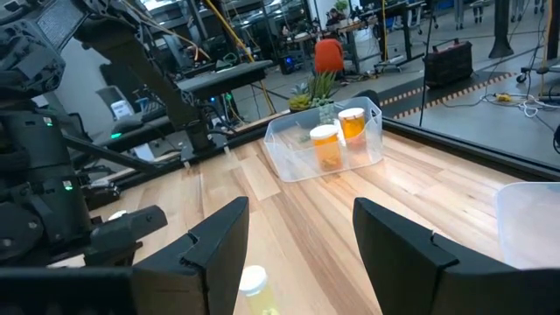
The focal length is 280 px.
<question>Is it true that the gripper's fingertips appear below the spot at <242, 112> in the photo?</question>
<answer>yep</answer>
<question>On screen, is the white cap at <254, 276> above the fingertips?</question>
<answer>nope</answer>
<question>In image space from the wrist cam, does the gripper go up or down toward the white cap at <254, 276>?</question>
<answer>down</answer>
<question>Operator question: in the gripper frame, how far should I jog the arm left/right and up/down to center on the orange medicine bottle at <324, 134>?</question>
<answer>right 6.5 cm and down 7.1 cm</answer>
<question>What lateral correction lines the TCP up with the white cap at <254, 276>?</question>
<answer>left 3.1 cm</answer>
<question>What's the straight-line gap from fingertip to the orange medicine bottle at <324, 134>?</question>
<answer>about 37.0 cm</answer>
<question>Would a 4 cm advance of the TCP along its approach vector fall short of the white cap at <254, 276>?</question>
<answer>yep</answer>
